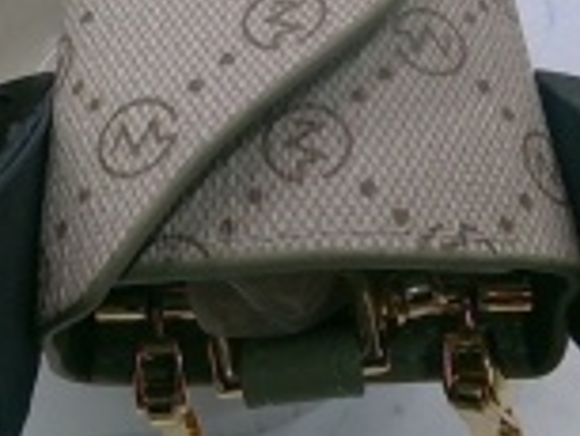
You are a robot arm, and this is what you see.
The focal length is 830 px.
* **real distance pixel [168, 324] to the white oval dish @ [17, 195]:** White oval dish not found
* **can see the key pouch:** Yes
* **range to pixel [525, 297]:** 92 millimeters
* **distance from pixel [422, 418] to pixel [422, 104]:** 145 millimeters
